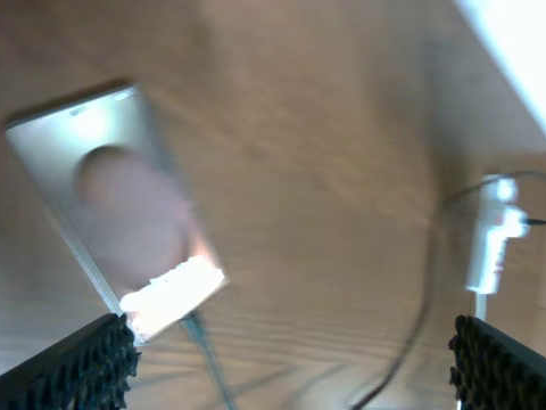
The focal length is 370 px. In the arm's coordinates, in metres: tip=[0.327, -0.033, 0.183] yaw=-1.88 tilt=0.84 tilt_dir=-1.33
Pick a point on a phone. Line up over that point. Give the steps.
Phone: pixel (139, 244)
Spot straight below the gripper: (93, 245)
Error right in the picture ≈ 0.028 m
Error up in the picture ≈ -0.002 m
Picture right, in the arm's axes = (cos(yaw), sin(yaw)) = (cos(-1.88), sin(-1.88)) = (-0.304, -0.953)
Picture up, in the arm's axes = (-sin(yaw), cos(yaw)) = (0.953, -0.304)
Move = error right × picture right + error up × picture up = 0.028 × (-0.304, -0.953) + (-0.002) × (0.953, -0.304) = (-0.010, -0.026) m
New position = tip + move = (0.327, -0.033) + (-0.010, -0.026) = (0.317, -0.059) m
Length of the move = √((-0.010)² + (-0.026)²) = 0.028 m
Lined up already (within 0.02 m)? 0.028 ≥ 0.02, so no
